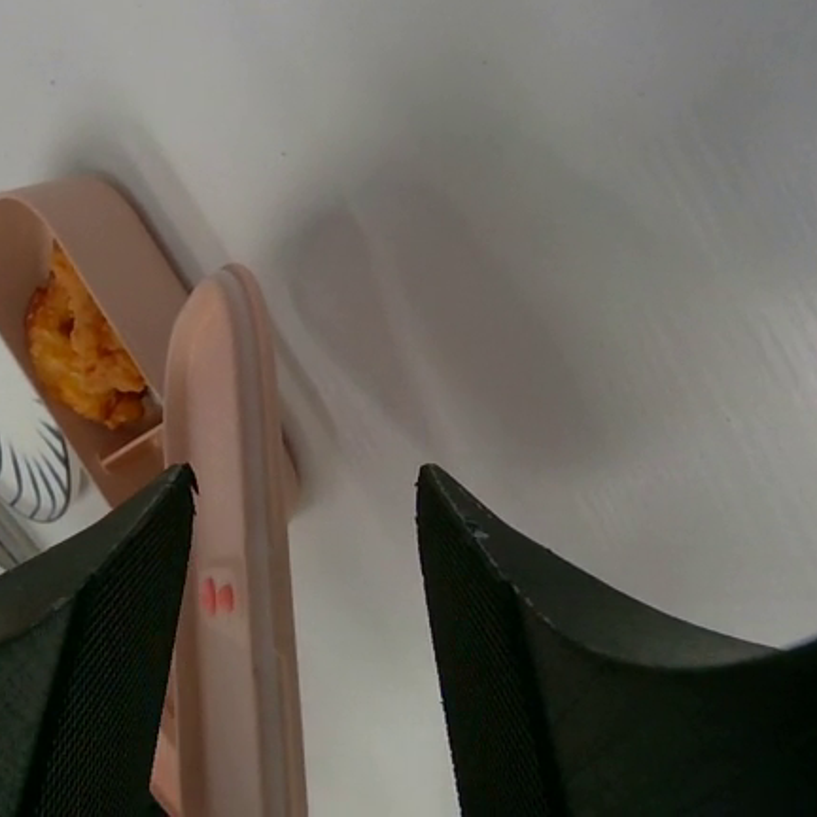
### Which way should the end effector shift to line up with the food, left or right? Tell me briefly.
From what I can see, left.

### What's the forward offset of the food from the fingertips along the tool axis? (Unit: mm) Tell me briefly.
Roughly 119 millimetres ahead of the tips.

